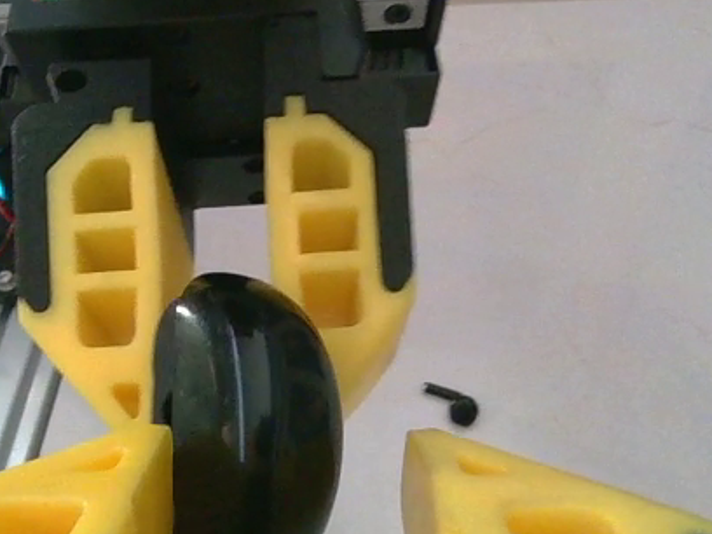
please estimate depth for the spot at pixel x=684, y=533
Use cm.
about 6.9 centimetres
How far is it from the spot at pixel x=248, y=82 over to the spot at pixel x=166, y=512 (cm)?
about 9.1 centimetres
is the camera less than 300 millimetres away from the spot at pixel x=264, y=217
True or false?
false
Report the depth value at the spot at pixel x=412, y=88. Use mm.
about 159 millimetres
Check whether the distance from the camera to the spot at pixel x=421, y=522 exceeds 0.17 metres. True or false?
false
